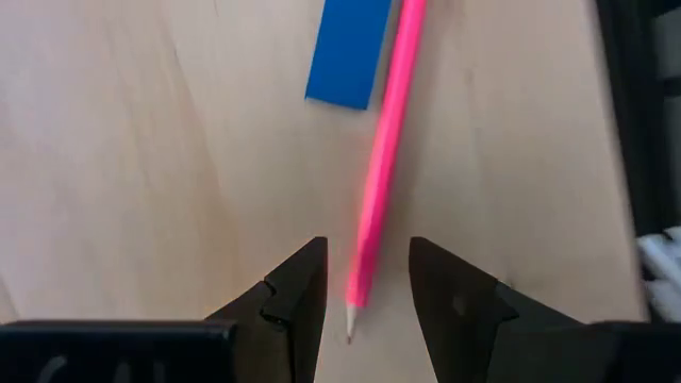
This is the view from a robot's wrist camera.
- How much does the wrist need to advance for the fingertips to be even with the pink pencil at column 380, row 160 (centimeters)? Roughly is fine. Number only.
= 2
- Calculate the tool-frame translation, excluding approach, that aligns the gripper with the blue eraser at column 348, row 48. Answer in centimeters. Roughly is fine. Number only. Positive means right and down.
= (-1, -6)
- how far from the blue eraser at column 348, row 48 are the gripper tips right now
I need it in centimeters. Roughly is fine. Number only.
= 7
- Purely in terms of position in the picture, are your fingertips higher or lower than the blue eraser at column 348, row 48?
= lower
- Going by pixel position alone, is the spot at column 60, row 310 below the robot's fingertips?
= yes
